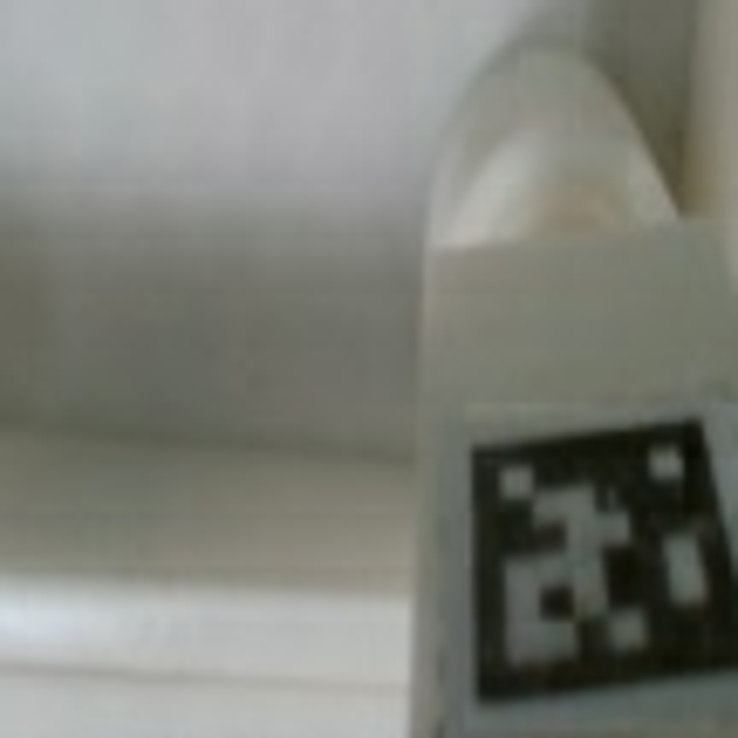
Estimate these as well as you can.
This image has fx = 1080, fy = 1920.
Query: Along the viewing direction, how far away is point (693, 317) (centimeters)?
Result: 9.8
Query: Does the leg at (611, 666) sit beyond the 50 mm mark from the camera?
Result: yes
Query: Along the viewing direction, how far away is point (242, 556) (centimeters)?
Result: 14.1
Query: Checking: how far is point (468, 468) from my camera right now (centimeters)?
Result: 9.1
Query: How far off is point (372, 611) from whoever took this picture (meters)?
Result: 0.135
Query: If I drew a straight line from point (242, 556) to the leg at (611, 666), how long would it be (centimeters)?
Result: 7.3
